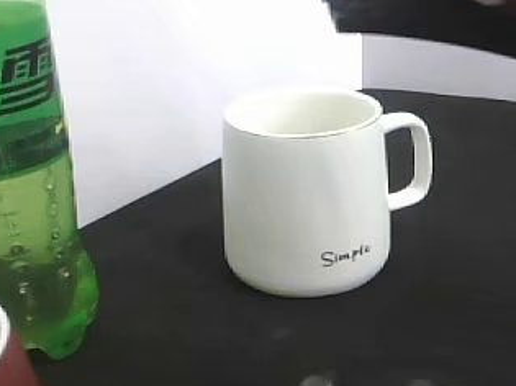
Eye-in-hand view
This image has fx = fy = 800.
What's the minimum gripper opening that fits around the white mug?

Approx. 117 millimetres

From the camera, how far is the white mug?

Approx. 376 millimetres

